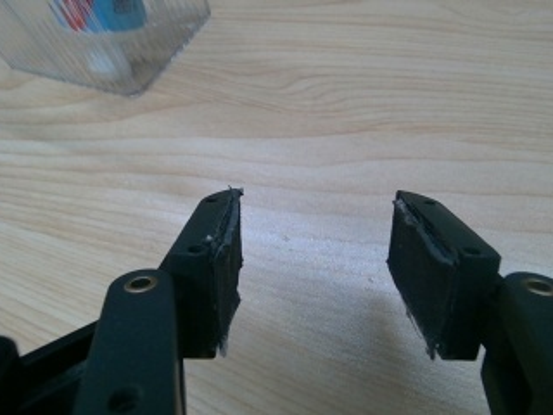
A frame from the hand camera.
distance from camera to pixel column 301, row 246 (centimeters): 13.7
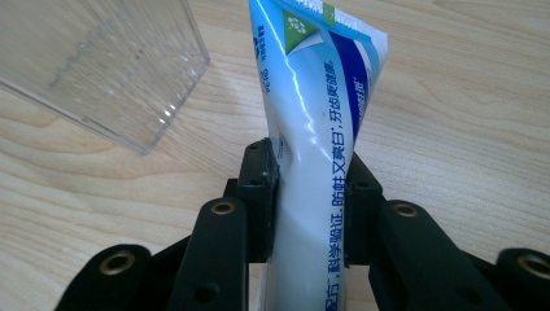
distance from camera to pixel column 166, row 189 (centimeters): 16.1
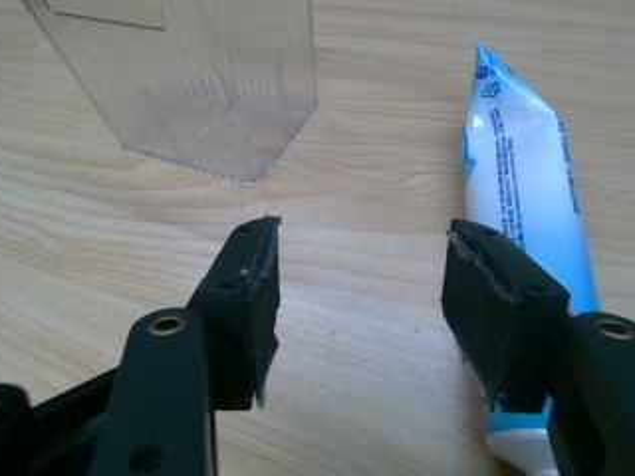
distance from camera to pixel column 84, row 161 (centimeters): 25.9
